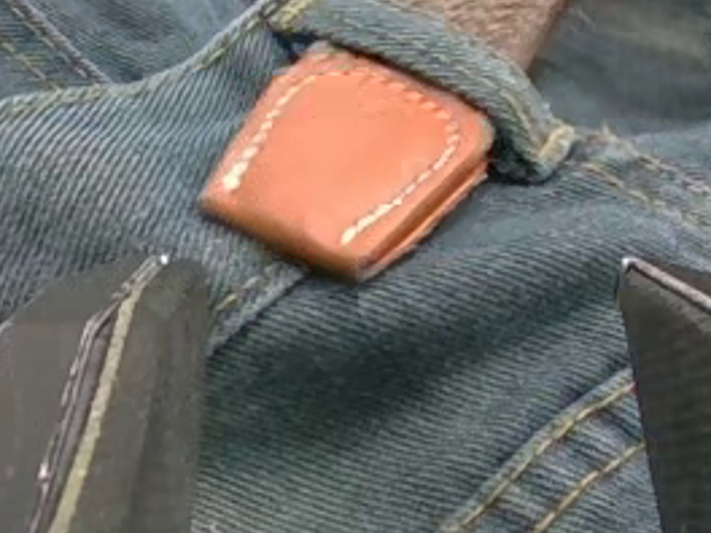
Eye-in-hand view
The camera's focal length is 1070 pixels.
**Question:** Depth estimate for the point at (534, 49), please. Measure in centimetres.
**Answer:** 16.8 centimetres

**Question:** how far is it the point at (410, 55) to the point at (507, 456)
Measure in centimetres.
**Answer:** 6.1 centimetres

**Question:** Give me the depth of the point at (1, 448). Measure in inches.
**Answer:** 2.5 inches

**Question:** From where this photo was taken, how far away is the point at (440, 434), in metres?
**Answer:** 0.122 metres

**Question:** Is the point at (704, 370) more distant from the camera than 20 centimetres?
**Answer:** nope

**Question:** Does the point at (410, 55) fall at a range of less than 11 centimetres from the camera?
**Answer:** nope

